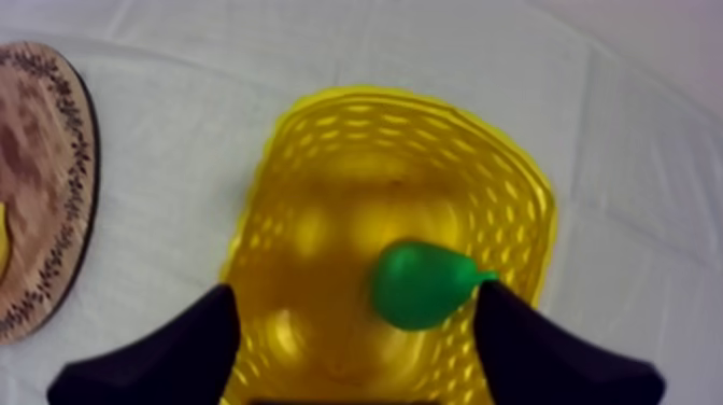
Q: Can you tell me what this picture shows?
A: A view from above of a yellow plastic basket holding a green pear-shaped object, with dark gripper fingers in front and part of a round wooden board on a white cloth to the left.
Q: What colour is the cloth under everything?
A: White or pale grey
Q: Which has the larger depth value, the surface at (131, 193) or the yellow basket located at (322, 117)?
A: The surface at (131, 193) is deeper.
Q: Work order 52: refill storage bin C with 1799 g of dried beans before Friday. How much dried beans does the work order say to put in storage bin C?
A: The work order calls for 1799 g of dried beans.
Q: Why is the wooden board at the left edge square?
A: It isn't square; the part of the board in view has a rounded edge.
